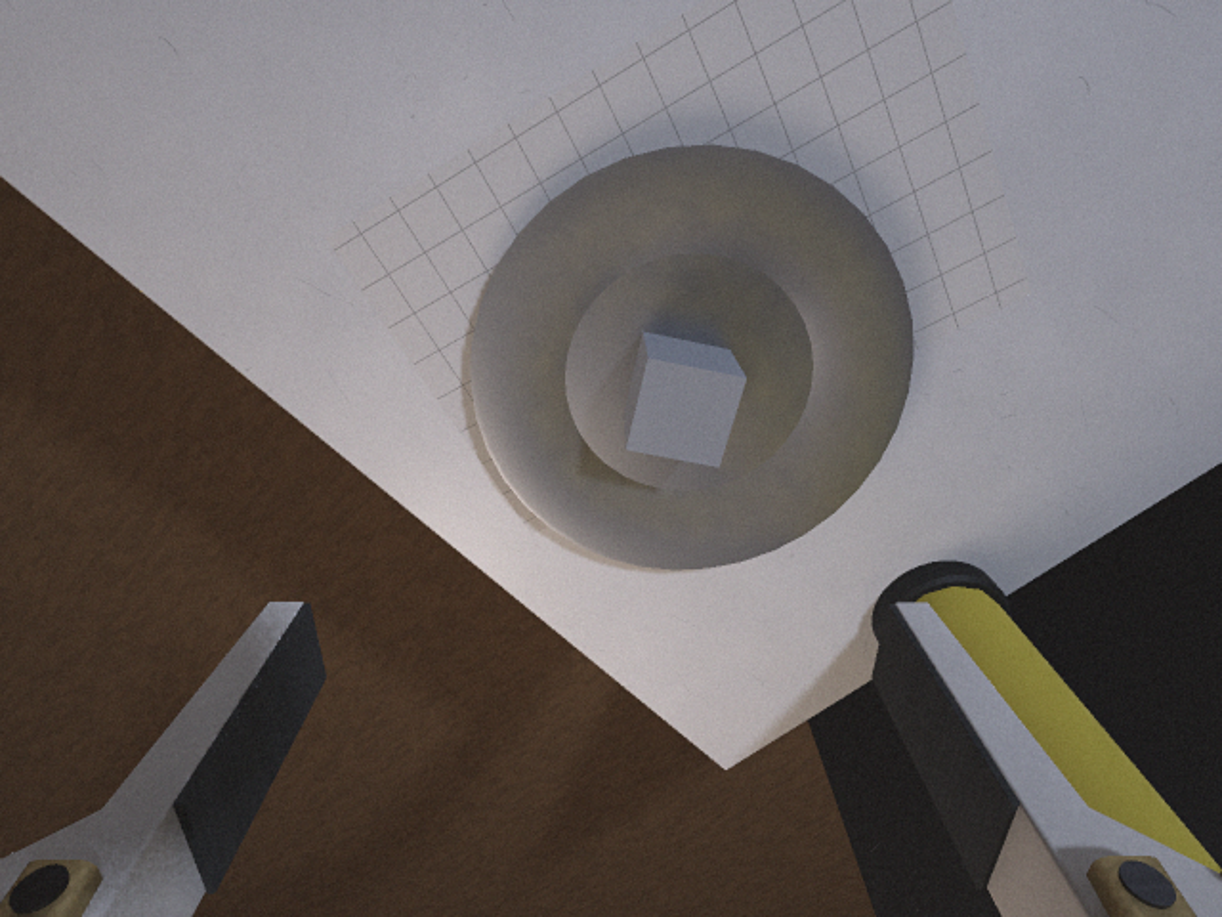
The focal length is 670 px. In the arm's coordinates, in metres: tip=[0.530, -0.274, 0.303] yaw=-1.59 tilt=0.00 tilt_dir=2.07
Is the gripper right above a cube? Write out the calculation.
Cube: pixel (682, 400)
Where the gripper would land: (604, 290)
Error right in the picture ≈ 0.042 m
Error up in the picture ≈ -0.046 m
Picture right, in the arm's axes = (cos(yaw), sin(yaw)) = (cos(-1.59), sin(-1.59)) = (-0.019, -1.000)
Picture up, in the arm's axes = (-sin(yaw), cos(yaw)) = (1.000, -0.019)
Move = error right × picture right + error up × picture up = 0.042 × (-0.019, -1.000) + (-0.046) × (1.000, -0.019) = (-0.047, -0.041) m
Target = tip + move = (0.530, -0.274) + (-0.047, -0.041) = (0.483, -0.315) m
Length of the move = √((-0.047)² + (-0.041)²) = 0.062 m
Lined up (within 0.02 m)? 0.062 ≥ 0.02, so no
